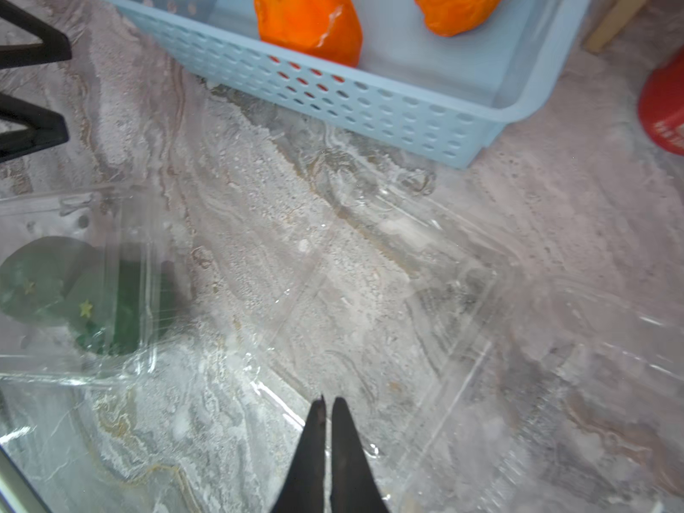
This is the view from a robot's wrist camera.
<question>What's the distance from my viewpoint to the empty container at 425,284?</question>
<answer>About 8.4 inches.</answer>
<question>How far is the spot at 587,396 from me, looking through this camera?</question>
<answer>About 7.6 inches.</answer>
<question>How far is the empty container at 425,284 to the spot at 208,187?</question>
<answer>About 7.9 inches.</answer>
